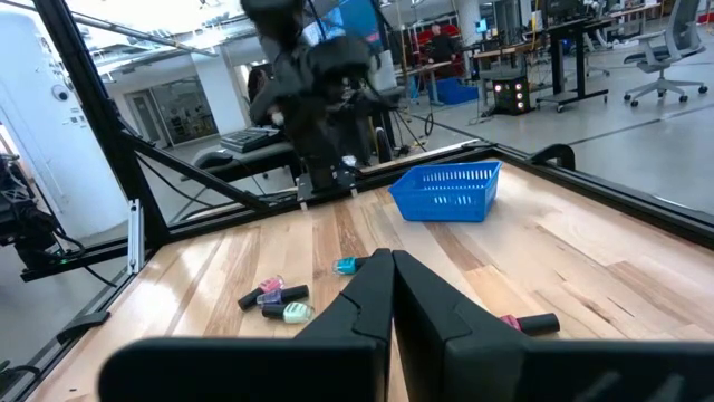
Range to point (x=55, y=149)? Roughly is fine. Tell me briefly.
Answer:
Maybe 340 cm.
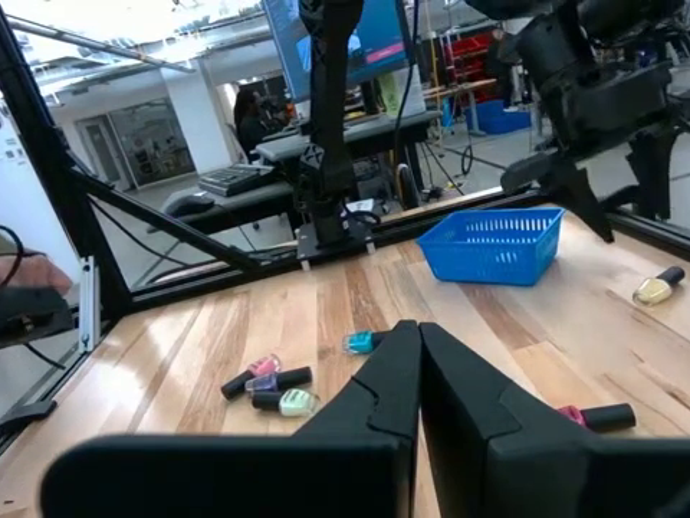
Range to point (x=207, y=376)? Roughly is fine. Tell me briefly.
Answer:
Maybe 51 cm.
